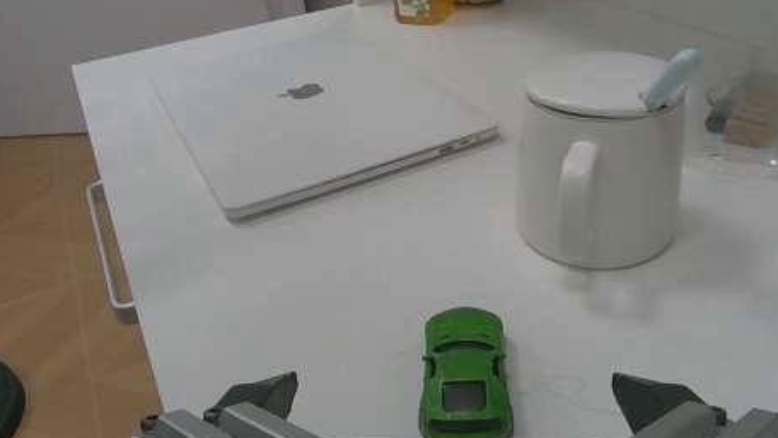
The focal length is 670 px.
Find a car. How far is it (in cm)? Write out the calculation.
Pixel: (466, 372)
Opposite edges: (423, 376), (507, 376)
Span in pixels = 507 - 423 = 84 px
Actual span ≈ 3.6 cm
Distance from the camera = focal length * actual span / span in pixels = 670 * 3.6 / 84 = 28.7 cm
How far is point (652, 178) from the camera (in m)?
0.344
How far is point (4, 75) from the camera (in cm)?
238.4
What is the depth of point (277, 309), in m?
0.362
